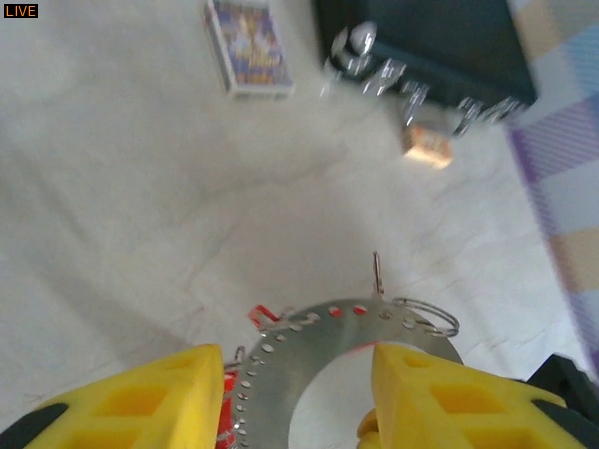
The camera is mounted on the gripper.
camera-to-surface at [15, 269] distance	20 cm
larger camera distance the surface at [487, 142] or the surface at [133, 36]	the surface at [487, 142]
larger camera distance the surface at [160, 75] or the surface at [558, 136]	the surface at [558, 136]
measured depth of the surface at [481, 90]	41 cm
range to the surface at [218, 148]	28 cm
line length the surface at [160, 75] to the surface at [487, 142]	42 cm
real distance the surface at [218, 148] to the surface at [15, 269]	15 cm
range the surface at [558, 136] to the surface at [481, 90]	23 cm
